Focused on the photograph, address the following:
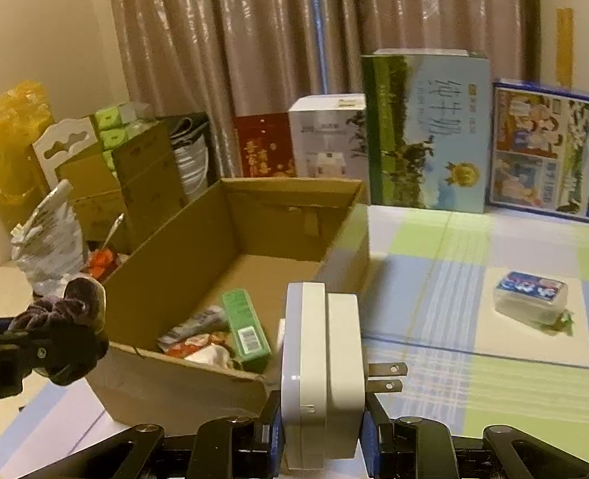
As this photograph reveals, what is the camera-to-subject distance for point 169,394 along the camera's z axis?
30.2 centimetres

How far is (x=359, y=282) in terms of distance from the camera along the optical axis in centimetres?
51.7

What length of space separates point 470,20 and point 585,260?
1.161m

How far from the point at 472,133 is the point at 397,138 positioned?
12.5 cm

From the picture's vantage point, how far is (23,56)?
141.8 centimetres

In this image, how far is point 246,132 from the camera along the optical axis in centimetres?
75.4

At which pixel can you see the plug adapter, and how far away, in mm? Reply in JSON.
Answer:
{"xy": [321, 362], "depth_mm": 119}

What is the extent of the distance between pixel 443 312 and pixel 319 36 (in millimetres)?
1333

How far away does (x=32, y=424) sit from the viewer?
0.385 meters

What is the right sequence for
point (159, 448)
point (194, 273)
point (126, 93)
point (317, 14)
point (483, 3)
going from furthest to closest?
point (126, 93) > point (317, 14) > point (483, 3) > point (194, 273) > point (159, 448)

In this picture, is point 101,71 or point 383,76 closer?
point 383,76

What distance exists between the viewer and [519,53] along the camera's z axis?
123.4cm

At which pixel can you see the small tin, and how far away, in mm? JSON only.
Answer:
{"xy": [533, 297], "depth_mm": 412}

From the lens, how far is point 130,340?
42.0cm

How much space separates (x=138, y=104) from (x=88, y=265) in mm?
688

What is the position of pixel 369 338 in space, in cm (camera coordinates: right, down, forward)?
(8.6, 11.2, 45.6)

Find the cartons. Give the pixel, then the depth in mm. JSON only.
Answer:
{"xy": [566, 153], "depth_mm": 577}

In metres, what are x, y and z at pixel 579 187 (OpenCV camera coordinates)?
(0.486, -0.110, 0.588)

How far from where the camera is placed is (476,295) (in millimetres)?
492

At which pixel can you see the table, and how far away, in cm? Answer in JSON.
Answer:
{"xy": [515, 407], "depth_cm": 33.6}

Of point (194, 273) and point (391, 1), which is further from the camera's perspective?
point (391, 1)
